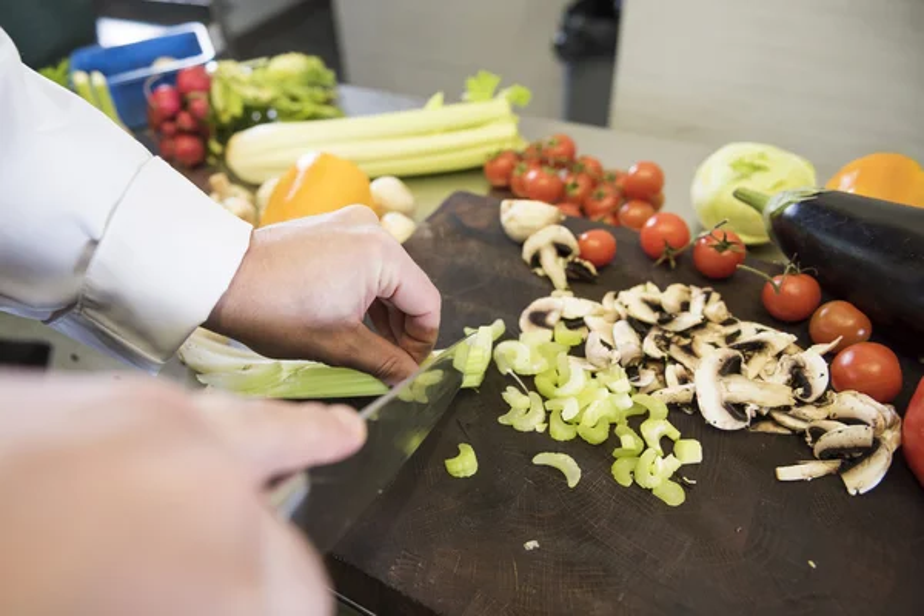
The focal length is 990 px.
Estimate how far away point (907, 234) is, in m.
0.68
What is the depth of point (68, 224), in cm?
60.5
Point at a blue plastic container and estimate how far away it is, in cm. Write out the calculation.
Location: (139, 66)
Edges: (71, 70), (210, 40)
Size in pixels = sqrt((210 - 71)^2 + (70 - 40)^2) = 142 px
Physical size: about 15.4 cm
Distance = focal length * physical size / size in pixels = 990 * 15.4 / 142 = 107.4 cm
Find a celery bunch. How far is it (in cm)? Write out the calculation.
Location: (391, 136)
Edges: (225, 160), (515, 120)
Size in pixels = sqrt((515 - 225)^2 + (160 - 120)^2) = 293 px
Physical size: about 28.8 cm
Distance = focal length * physical size / size in pixels = 990 * 28.8 / 293 = 97.3 cm
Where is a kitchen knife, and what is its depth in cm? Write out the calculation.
Location: (376, 456)
Edges: (304, 530), (464, 341)
Size in pixels = sqrt((464 - 304)^2 + (530 - 341)^2) = 248 px
Physical size: about 13.3 cm
Distance = focal length * physical size / size in pixels = 990 * 13.3 / 248 = 53.1 cm
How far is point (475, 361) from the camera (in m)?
0.69
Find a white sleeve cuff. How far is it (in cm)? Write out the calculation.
Location: (156, 268)
Edges: (108, 350), (202, 193)
Size in pixels = sqrt((202 - 108)^2 + (350 - 193)^2) = 183 px
Physical size: about 11.3 cm
Distance = focal length * physical size / size in pixels = 990 * 11.3 / 183 = 61.1 cm
